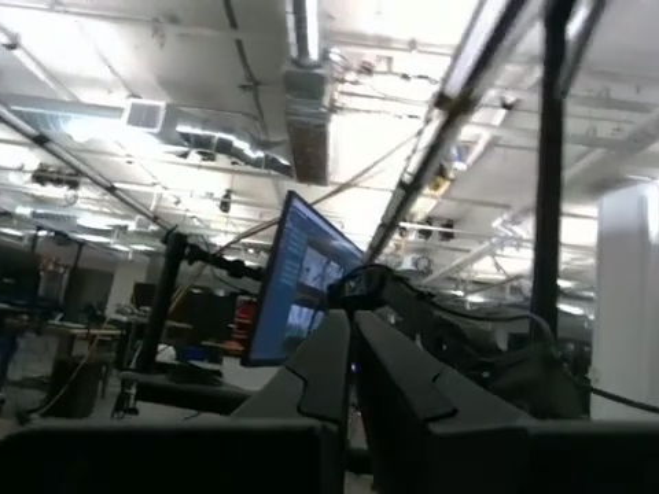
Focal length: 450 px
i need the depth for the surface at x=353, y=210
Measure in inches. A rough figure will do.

200 in

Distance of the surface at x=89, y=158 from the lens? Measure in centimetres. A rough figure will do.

490 cm

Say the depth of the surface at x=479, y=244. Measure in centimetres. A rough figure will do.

535 cm

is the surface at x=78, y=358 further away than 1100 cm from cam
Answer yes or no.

no

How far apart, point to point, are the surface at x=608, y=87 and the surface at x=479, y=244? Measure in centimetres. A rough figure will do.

241 cm

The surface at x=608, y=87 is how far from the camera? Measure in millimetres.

3222 mm

